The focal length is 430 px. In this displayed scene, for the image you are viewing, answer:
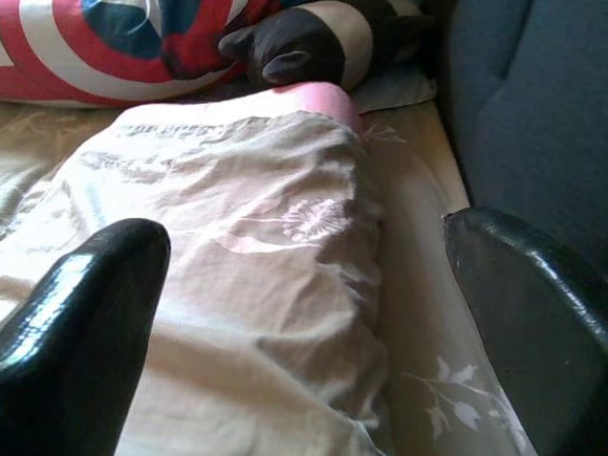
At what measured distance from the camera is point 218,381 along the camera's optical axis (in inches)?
10.90

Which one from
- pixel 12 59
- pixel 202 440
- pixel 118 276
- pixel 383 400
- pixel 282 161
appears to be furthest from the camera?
pixel 12 59

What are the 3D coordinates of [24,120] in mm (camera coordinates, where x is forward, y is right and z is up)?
(782, -519, 201)

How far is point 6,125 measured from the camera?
2.551ft

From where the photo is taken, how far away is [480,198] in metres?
0.486

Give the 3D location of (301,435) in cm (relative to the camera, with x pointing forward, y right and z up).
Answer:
(24.5, -0.1, -12.0)

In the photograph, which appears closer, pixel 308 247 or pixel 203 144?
pixel 308 247

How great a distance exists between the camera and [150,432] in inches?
10.41

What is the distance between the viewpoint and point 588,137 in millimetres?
272

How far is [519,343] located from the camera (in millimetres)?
76

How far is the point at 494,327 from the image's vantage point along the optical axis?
0.283ft

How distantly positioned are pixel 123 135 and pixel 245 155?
0.198 metres

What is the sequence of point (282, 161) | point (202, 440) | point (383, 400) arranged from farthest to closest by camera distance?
point (282, 161) → point (383, 400) → point (202, 440)

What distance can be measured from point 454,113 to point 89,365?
612mm

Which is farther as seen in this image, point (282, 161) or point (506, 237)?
point (282, 161)

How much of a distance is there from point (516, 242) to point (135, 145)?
520 mm

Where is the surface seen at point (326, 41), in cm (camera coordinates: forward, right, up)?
(57.8, 3.1, 26.0)

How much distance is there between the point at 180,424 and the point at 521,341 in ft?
0.799

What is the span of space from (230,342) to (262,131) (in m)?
0.274

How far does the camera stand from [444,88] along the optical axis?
642 millimetres

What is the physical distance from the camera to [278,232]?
0.371 meters

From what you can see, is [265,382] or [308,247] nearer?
[265,382]

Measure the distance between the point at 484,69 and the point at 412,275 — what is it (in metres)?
0.247
